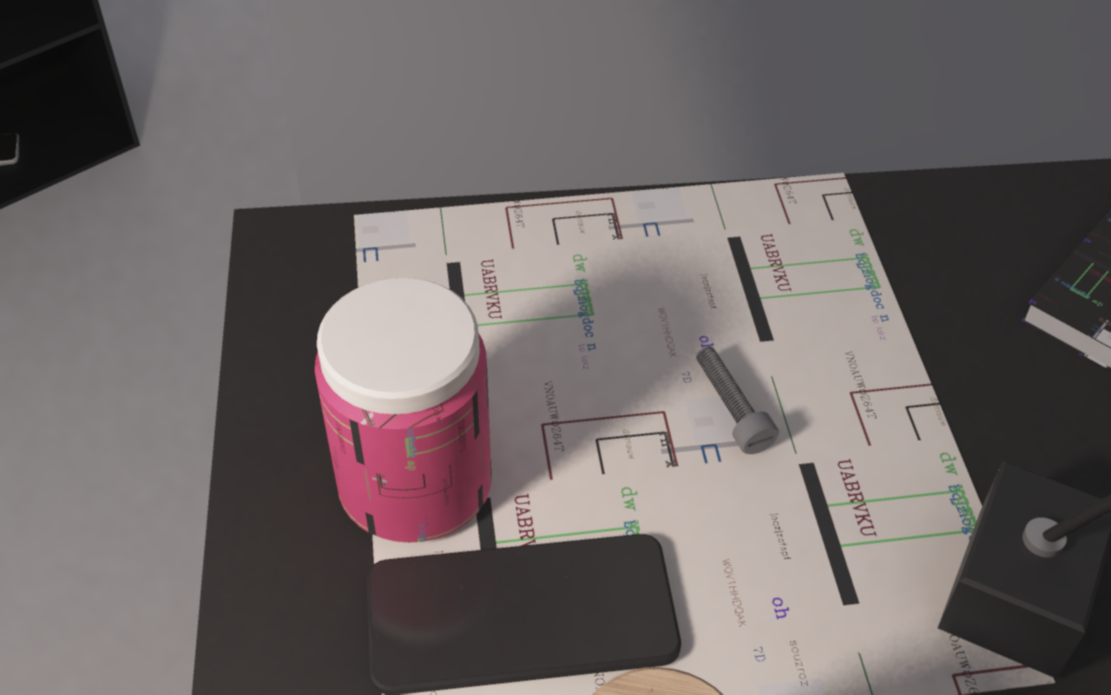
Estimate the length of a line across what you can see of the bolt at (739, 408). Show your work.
Physical size ≈ 6.9 cm
Opposite edges: (700, 350), (766, 449)
Size in the image = √((766 - 700)² + (449 - 350)²) = 119 px
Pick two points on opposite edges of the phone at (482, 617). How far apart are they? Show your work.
Physical size ≈ 14.8 cm
Opposite edges: (368, 629), (672, 598)
Size in the image = √((672 - 368)² + (629 - 598)²) = 306 px
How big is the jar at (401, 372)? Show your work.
Physical size ≈ 13.5 cm
Opposite edges: (396, 278), (410, 542)
Size in the image = √((410 - 396)² + (542 - 278)²) = 264 px
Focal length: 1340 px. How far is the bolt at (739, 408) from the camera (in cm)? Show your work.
Distance = focal length × physical size / size in the image = 1340 × 6.9 / 119 = 77.7 cm
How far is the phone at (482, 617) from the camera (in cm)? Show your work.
Distance = focal length × physical size / size in the image = 1340 × 14.8 / 306 = 64.8 cm
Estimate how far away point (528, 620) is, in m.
0.647
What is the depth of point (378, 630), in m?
0.643
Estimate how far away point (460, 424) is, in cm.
62.4
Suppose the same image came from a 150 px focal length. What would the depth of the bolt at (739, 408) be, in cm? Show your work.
Distance = focal length × physical size / size in the image = 150 × 6.9 / 119 = 8.7 cm
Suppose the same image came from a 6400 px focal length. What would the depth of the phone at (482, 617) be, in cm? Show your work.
Distance = focal length × physical size / size in the image = 6400 × 14.8 / 306 = 309.5 cm
